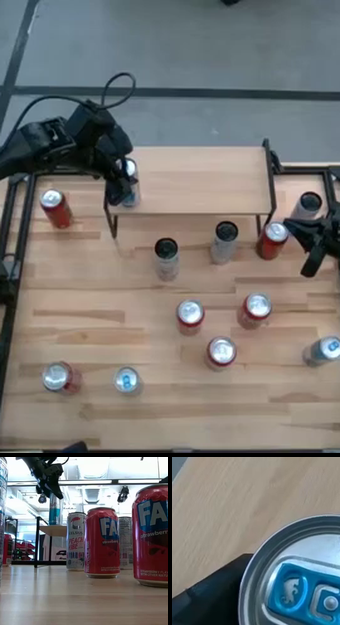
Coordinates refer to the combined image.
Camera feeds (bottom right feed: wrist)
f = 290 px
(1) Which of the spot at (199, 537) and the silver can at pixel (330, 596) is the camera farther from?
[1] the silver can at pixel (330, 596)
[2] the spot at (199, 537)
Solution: 2
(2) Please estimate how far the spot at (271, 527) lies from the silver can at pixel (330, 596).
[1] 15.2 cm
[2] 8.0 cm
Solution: 1
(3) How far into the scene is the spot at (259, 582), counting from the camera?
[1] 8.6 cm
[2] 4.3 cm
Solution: 1
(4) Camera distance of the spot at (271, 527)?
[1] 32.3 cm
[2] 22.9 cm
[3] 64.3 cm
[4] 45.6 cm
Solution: 2
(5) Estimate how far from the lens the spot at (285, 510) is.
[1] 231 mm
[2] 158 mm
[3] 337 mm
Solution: 1
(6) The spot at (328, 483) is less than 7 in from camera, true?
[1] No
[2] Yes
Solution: 1
